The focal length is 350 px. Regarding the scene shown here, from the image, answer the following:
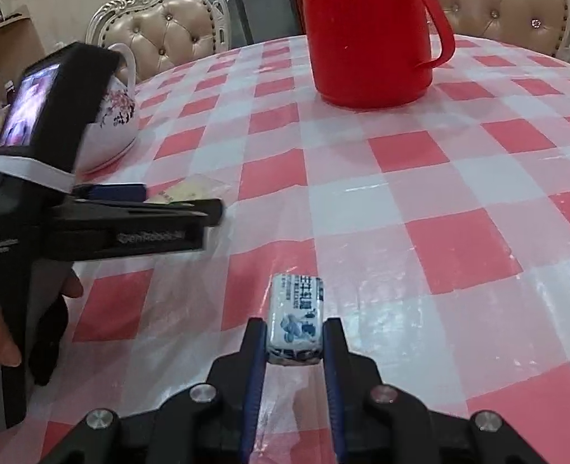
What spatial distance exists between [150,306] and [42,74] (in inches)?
5.83

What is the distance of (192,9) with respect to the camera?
1005mm

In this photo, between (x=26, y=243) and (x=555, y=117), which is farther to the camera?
(x=555, y=117)

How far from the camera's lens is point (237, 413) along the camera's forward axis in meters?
0.074

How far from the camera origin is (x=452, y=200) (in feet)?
0.675

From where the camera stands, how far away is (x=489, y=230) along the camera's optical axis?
17.9cm

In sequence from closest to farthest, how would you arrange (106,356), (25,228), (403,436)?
(403,436) → (25,228) → (106,356)

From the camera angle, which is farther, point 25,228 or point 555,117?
point 555,117

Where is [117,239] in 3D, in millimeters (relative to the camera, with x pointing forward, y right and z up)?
(142, -75, -3)

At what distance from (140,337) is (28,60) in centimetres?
126.2

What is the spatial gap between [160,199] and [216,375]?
0.226m

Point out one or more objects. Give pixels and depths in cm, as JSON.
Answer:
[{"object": "corner shows", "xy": [190, 188], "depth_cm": 29.0}, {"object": "candy", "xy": [295, 321], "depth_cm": 11.9}, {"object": "tablecloth", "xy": [486, 206], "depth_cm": 19.5}]

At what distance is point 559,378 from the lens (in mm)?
105

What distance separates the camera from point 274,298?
0.126 meters

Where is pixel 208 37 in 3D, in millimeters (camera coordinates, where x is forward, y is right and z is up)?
(1077, -279, 700)

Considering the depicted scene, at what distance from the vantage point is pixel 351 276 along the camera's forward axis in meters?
0.181

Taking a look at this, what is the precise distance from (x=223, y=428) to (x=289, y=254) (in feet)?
0.454

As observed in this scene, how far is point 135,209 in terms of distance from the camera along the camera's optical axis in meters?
0.159
